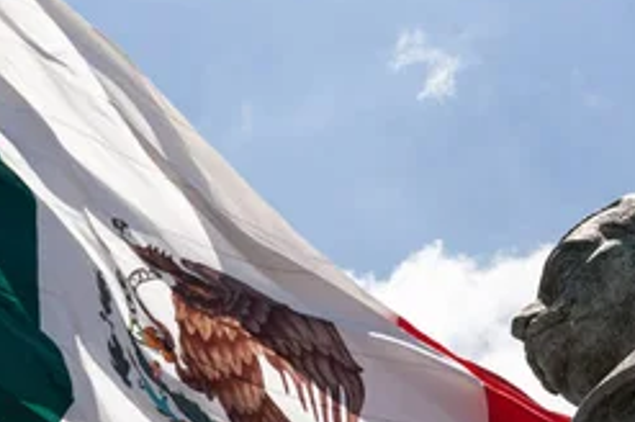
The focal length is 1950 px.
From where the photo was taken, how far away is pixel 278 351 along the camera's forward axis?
403 inches

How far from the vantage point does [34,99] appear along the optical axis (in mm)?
10950

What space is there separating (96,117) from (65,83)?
31cm

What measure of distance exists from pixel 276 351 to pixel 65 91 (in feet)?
6.88

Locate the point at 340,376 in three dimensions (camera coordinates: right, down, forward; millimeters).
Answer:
(122, 876, 10265)

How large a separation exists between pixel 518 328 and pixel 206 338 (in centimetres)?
497

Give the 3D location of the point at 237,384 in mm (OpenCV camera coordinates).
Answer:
(-409, 890, 9969)

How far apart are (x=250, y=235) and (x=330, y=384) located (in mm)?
1072

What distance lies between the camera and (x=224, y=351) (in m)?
10.1

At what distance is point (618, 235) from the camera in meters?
5.23

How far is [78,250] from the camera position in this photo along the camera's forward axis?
10.3 meters

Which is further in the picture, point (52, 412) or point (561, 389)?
point (52, 412)

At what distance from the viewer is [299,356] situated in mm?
10240

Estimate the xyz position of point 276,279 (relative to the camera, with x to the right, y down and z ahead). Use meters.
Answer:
(-0.23, 0.37, 10.71)

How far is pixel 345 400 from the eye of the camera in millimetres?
10150

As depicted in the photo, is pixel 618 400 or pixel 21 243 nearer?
pixel 618 400

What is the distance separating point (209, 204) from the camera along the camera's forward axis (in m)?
10.9

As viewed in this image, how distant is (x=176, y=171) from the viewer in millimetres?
11052

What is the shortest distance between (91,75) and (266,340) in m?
2.11

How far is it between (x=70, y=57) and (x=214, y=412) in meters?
2.64

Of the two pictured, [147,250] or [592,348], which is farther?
[147,250]
